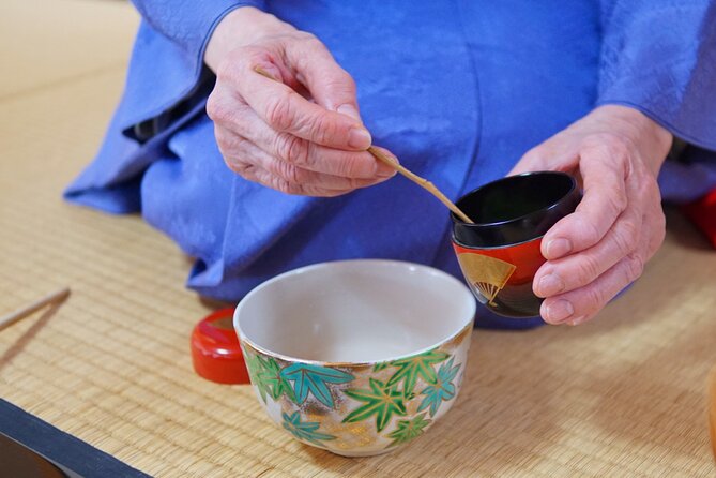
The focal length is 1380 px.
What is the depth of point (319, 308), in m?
0.77
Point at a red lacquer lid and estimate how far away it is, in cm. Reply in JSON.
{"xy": [218, 349], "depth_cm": 77.4}
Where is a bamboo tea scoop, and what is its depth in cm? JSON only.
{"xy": [401, 169], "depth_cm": 67.5}
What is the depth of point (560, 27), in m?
0.86
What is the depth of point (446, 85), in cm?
82.1
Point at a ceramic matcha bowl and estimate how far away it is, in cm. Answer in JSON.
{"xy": [358, 350], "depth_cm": 77.5}
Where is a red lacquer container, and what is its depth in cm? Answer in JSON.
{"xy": [511, 237], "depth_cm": 66.6}
